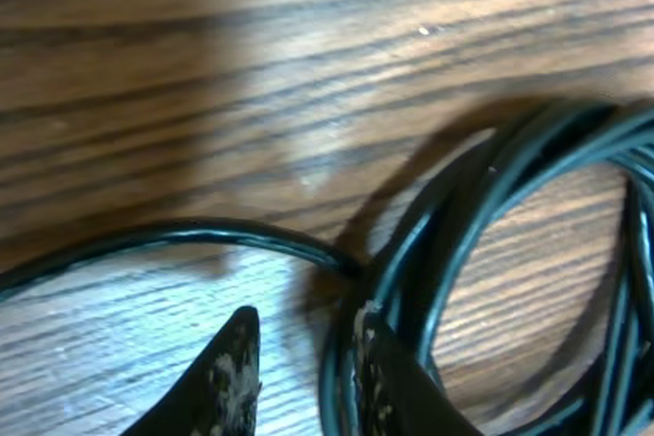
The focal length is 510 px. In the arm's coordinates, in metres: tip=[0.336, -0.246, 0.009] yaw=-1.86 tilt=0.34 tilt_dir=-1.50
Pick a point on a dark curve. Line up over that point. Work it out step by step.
Dark curve: pixel (572, 133)
Going straight down, the gripper lands at: (285, 283)
Gap right in the picture ≈ 0.065 m
Gap up in the picture ≈ 0.031 m
Picture right, in the arm's axes = (cos(yaw), sin(yaw)) = (cos(-1.86), sin(-1.86)) = (-0.285, -0.958)
Picture up, in the arm's axes = (-sin(yaw), cos(yaw)) = (0.958, -0.285)
Move = gap right × picture right + gap up × picture up = 0.065 × (-0.285, -0.958) + 0.031 × (0.958, -0.285) = (0.011, -0.071) m
New position = tip + move = (0.336, -0.246) + (0.011, -0.071) = (0.347, -0.317) m
Distance to move = √(0.011² + (-0.071)²) = 0.072 m
Lined up before moving (within 0.02 m)? 0.072 ≥ 0.02, so no
